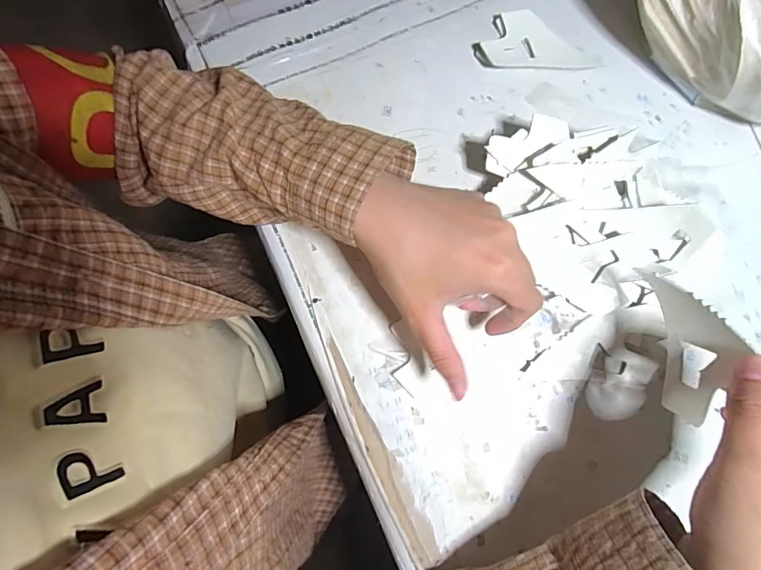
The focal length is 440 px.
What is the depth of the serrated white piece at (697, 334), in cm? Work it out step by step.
Opposite edges: (639, 269), (740, 362)
Real size: about 7.4 cm
Apparent size = sqrt((740 - 639)^2 + (362 - 269)^2) = 137 px
Distance from the camera = focal length * real size / apparent size = 440 * 7.4 / 137 = 23.8 cm
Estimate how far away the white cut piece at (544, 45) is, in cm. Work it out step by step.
Opposite edges: (473, 53), (597, 57)
Real size: about 10.0 cm
Apparent size = sqrt((597 - 473)^2 + (57 - 53)^2) = 124 px
Distance from the camera = focal length * real size / apparent size = 440 * 10.0 / 124 = 35.5 cm
